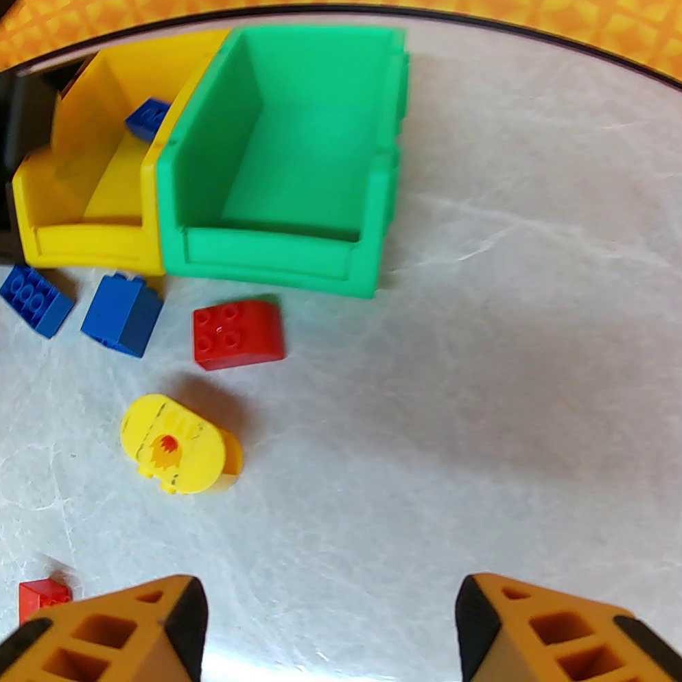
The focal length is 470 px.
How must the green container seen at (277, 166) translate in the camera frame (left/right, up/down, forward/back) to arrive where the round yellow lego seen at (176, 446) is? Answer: 4.2 centimetres to the left, 17.5 centimetres down, 7.9 centimetres back
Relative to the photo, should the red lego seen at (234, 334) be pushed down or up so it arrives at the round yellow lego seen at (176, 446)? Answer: down
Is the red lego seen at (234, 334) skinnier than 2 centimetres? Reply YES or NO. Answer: NO
